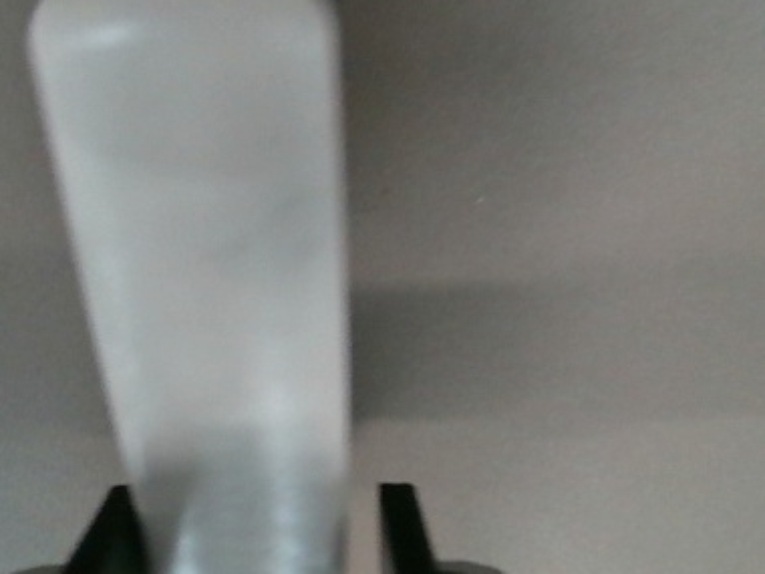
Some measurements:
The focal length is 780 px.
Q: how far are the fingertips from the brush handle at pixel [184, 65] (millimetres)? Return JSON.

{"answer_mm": 104}

